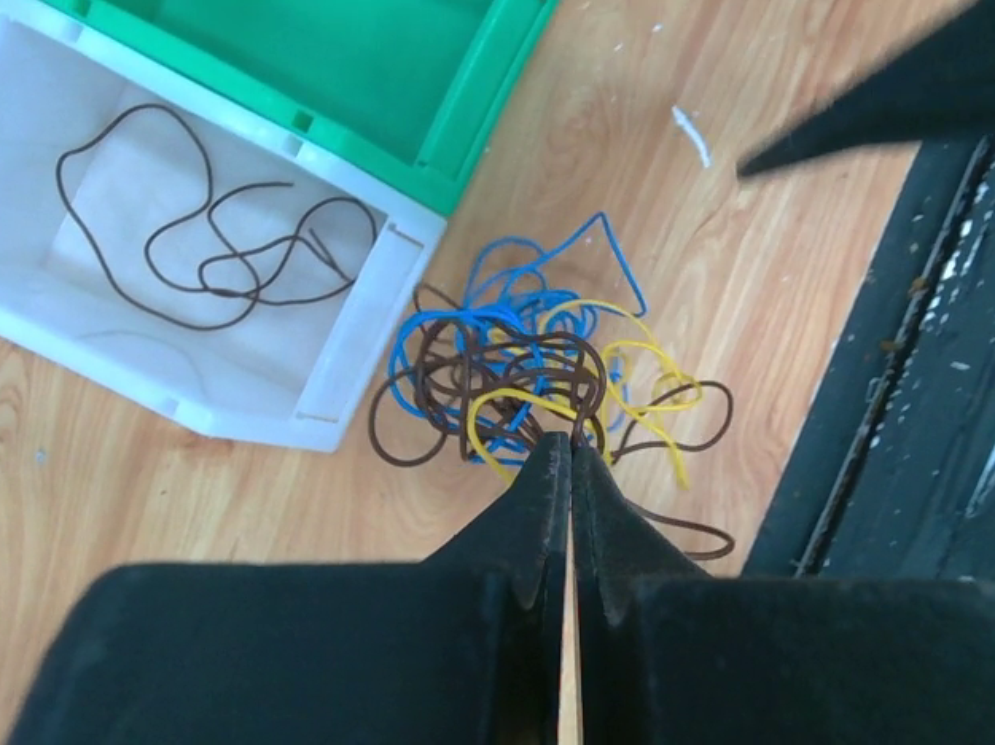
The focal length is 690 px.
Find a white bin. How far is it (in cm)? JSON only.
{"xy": [260, 382], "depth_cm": 33.0}
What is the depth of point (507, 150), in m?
0.339
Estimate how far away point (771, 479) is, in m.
0.362
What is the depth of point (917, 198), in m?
0.356
